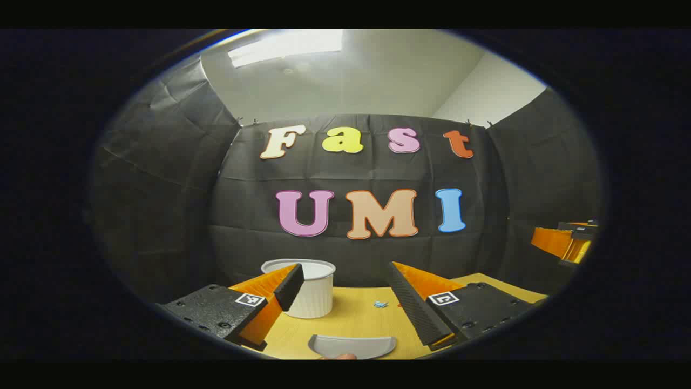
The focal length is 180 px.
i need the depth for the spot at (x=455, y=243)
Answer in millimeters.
560 millimeters
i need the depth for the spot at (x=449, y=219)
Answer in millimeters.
570 millimeters
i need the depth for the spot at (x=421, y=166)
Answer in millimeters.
616 millimeters
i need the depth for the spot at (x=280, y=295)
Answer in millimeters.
87 millimeters
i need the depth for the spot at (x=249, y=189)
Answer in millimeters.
642 millimeters
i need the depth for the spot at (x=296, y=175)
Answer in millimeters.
644 millimeters
